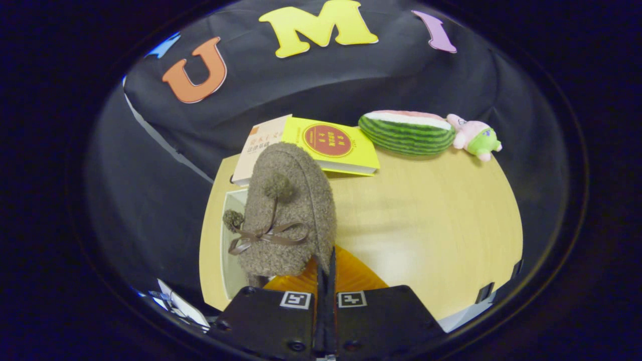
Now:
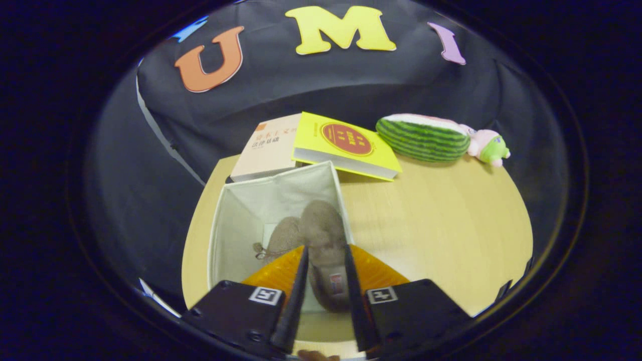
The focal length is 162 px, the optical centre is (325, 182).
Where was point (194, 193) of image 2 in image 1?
[204, 190]
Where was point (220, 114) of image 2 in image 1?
[217, 120]
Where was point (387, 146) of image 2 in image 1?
[369, 142]
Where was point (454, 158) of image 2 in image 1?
[435, 152]
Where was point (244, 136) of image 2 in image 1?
[242, 137]
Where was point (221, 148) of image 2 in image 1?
[223, 148]
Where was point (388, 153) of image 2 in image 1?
[368, 149]
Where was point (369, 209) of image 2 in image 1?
[349, 202]
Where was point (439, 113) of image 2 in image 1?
[430, 102]
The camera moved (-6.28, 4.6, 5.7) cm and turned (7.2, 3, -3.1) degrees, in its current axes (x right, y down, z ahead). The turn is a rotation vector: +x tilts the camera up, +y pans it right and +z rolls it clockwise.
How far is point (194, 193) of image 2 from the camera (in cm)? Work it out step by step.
In image 1: (204, 190)
Lens distortion: too large to triangulate
Depth by eye ~ 69.7 cm
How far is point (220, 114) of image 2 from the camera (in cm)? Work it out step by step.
In image 1: (217, 120)
Lens distortion: too large to triangulate
Depth by eye ~ 51.3 cm
